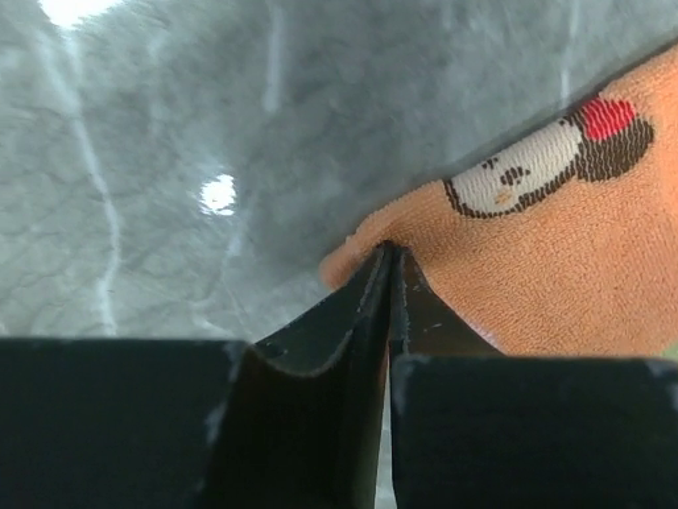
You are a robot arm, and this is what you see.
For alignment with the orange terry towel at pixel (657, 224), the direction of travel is right.
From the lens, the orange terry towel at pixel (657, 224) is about 6.4 inches away.
